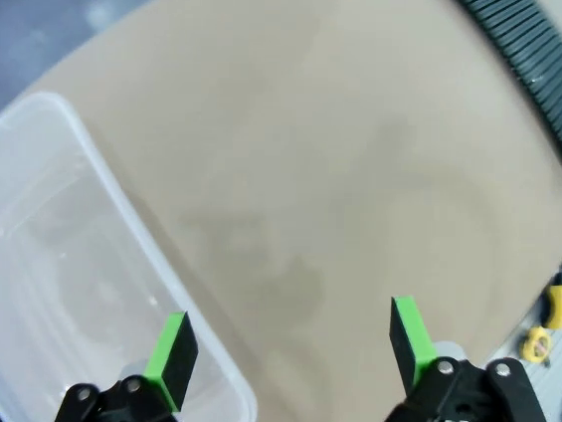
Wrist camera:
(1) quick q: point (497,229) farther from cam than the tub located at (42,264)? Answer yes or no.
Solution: Yes.
